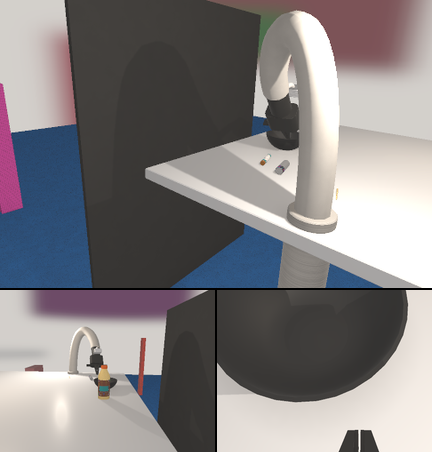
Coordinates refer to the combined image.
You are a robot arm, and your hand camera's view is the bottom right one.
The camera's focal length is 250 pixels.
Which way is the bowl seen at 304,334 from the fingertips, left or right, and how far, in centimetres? left 4.8 centimetres
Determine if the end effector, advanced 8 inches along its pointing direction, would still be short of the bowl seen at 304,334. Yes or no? no
